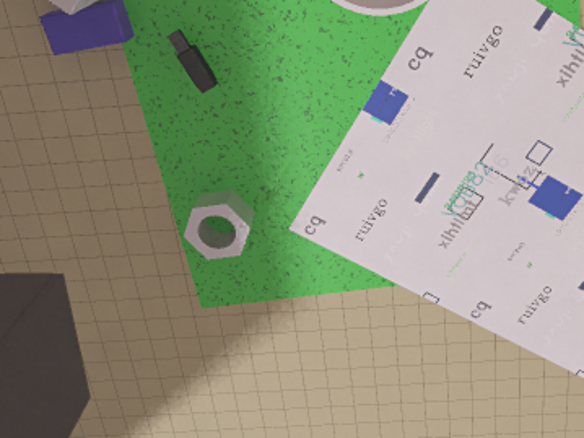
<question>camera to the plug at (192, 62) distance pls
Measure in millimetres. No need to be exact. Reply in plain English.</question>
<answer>420 mm, roughly.</answer>
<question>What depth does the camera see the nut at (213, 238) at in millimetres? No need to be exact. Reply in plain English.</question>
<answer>I'd estimate 480 mm.</answer>
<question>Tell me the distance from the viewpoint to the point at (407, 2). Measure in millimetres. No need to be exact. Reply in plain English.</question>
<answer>Around 320 mm.</answer>
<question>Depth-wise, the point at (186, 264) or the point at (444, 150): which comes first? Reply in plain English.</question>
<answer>The point at (444, 150) is the nearer one.</answer>
